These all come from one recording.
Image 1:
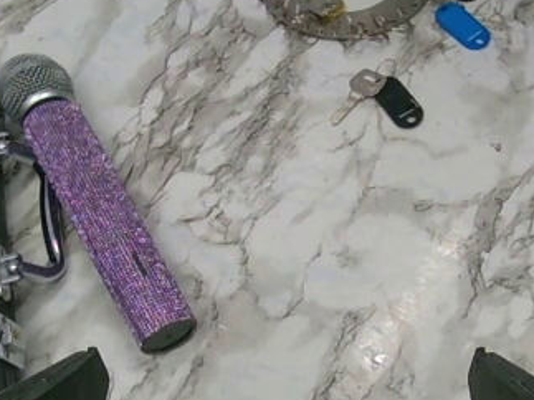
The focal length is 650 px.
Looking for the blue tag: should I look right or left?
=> Right.
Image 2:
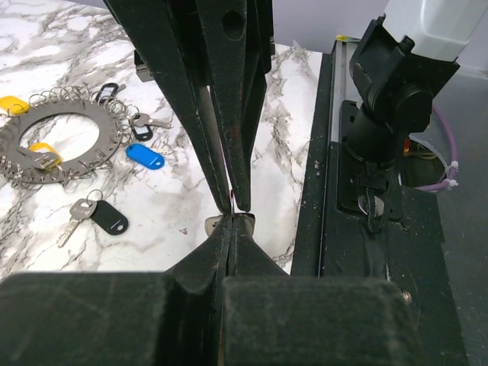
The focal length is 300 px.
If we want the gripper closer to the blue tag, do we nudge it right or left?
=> Left.
